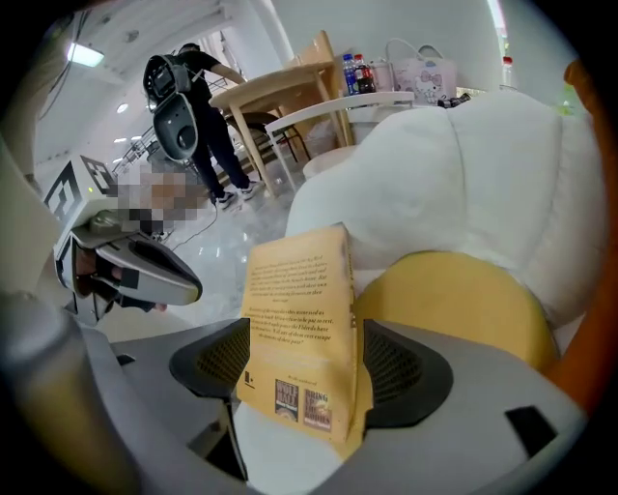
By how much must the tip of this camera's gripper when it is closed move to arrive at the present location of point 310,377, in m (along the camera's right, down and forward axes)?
(0.011, 0.077, 0.015)

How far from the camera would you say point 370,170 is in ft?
0.657

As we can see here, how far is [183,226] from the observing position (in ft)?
4.915

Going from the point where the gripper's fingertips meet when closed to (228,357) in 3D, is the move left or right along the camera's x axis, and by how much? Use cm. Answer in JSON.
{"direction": "left", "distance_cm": 3.2}

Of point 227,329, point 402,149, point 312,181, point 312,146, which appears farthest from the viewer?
point 312,146

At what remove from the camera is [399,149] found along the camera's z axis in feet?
0.584

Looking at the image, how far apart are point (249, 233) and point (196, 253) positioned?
527 millimetres

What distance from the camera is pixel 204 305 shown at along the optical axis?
24.41 inches

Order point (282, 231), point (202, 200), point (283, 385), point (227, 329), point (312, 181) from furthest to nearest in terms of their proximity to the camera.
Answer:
1. point (202, 200)
2. point (282, 231)
3. point (312, 181)
4. point (283, 385)
5. point (227, 329)

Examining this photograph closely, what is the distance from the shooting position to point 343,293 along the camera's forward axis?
5.55 inches

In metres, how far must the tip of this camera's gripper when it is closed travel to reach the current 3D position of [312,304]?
0.047

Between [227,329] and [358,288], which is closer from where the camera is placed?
[227,329]

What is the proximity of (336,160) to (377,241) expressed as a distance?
607mm

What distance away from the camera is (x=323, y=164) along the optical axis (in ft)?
2.099

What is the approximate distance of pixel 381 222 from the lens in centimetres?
18.9

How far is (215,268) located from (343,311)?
0.847 m

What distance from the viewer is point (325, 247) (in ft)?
0.555

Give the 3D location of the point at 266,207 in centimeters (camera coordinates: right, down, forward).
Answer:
(-28.3, -30.7, 100.0)

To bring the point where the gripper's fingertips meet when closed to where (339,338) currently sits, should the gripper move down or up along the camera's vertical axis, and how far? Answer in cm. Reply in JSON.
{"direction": "down", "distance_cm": 3.1}

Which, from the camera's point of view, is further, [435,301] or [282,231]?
[282,231]

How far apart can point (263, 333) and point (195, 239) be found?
4.587ft

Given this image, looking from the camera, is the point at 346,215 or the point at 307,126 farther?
the point at 307,126

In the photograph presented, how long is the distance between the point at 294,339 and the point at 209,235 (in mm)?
1253

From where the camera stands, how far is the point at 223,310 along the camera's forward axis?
21.90 inches

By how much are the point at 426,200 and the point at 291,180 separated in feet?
1.903

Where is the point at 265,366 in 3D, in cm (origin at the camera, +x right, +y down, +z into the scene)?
(-5.2, 14.5, 15.0)

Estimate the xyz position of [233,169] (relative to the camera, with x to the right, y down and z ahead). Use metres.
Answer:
(-0.618, -0.680, 1.064)
